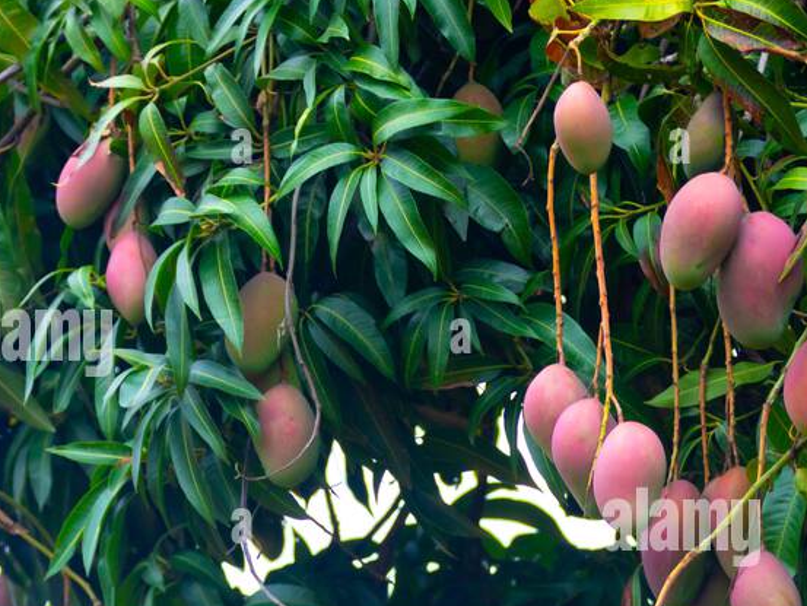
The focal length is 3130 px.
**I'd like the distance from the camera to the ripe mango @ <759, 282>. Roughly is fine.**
228 cm.

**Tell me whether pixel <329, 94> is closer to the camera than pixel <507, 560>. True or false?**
True.

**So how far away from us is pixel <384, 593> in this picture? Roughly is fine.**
328 cm.

